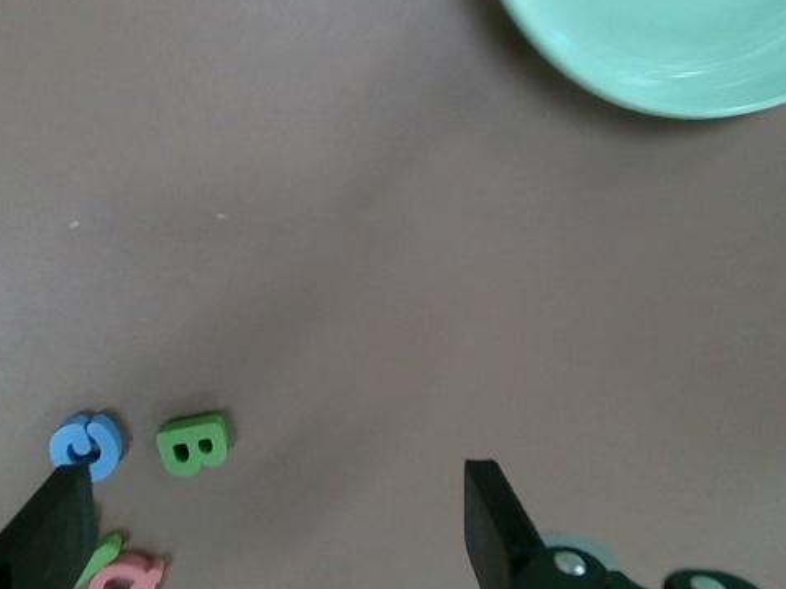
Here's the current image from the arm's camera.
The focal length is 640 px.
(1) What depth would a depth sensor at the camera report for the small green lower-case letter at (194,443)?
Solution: Somewhere near 0.295 meters.
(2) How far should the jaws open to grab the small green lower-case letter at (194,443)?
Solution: Roughly 0.032 meters.
